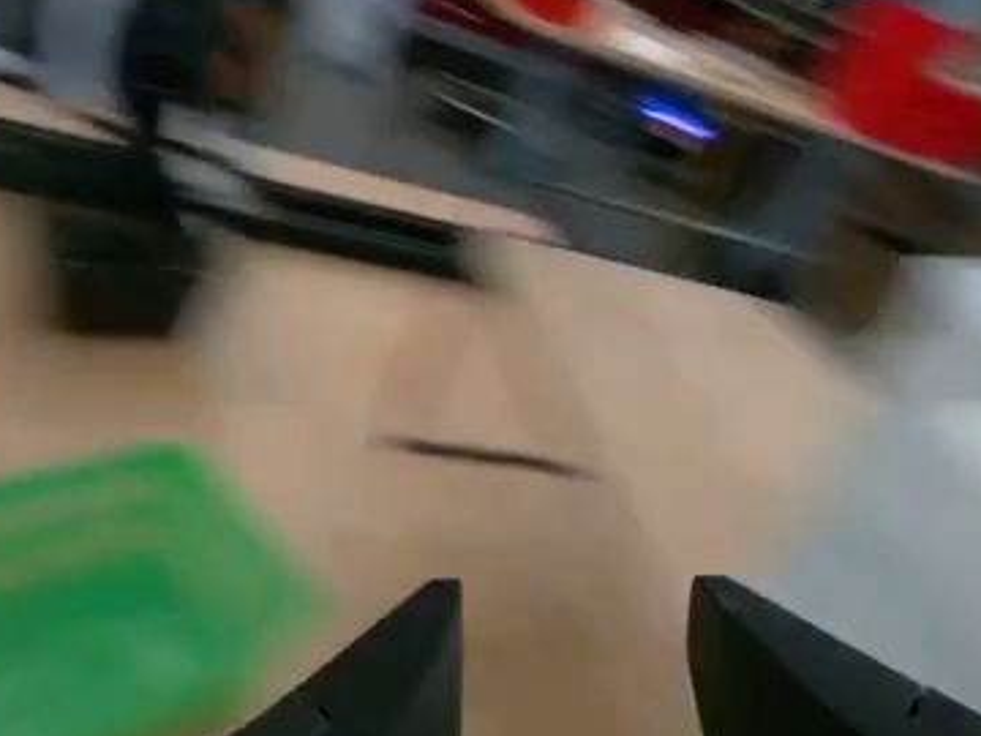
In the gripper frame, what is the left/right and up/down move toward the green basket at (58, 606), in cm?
left by 18.8 / down by 12.7

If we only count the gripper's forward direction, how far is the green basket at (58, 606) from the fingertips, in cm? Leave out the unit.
22.0

